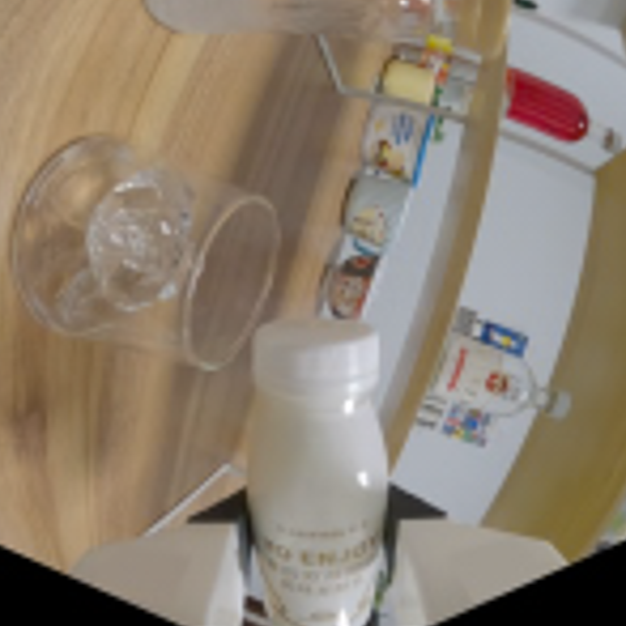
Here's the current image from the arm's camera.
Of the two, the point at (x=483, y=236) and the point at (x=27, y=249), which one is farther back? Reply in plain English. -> Of the point at (x=483, y=236) and the point at (x=27, y=249), the more distant from the viewpoint is the point at (x=483, y=236).
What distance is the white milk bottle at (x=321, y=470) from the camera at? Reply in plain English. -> Looking through the camera, the white milk bottle at (x=321, y=470) is about 9.6 cm away.
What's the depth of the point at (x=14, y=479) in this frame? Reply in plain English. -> The estimated depth of the point at (x=14, y=479) from the camera is 11.8 cm.
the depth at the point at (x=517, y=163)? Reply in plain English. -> The point at (x=517, y=163) sits 178.6 cm from the camera.
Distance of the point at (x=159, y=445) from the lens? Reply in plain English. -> From the look of it, the point at (x=159, y=445) is 25.8 cm from the camera.
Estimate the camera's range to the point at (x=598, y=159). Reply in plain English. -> The range from the camera to the point at (x=598, y=159) is 129.9 cm.
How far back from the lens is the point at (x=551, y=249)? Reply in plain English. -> Measured from the camera, the point at (x=551, y=249) is 177.4 cm away.
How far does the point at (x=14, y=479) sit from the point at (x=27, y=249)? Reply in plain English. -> Measured in 3D, the distance from the point at (x=27, y=249) to the point at (x=14, y=479) is 11.2 cm.
